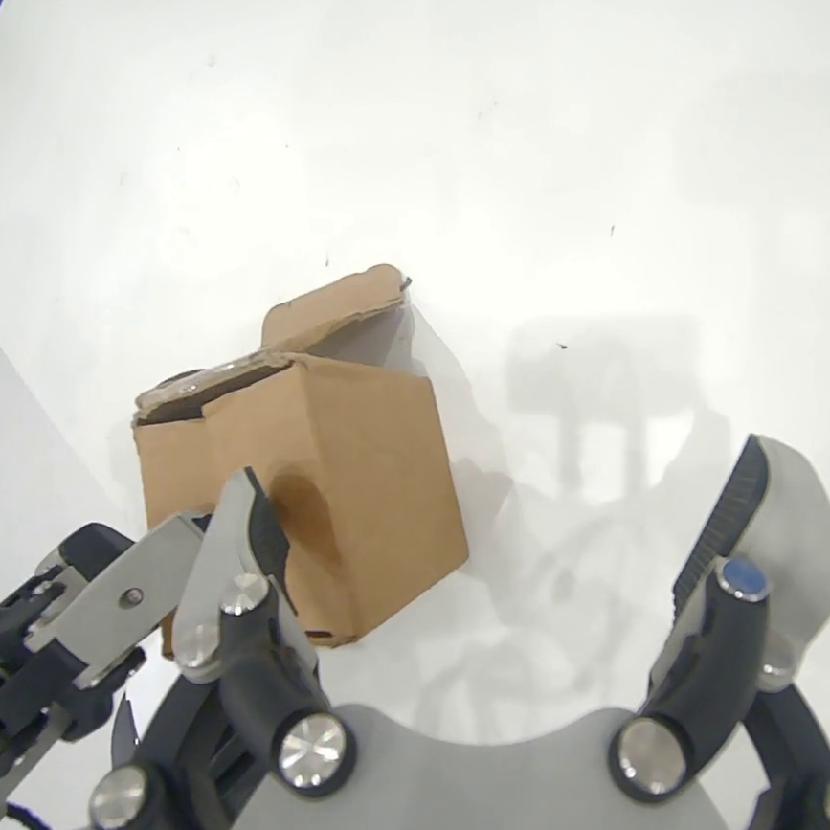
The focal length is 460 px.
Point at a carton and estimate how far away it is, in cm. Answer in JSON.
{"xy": [307, 457], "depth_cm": 12.9}
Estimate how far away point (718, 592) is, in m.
0.077
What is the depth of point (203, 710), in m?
0.074
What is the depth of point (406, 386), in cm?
17.7
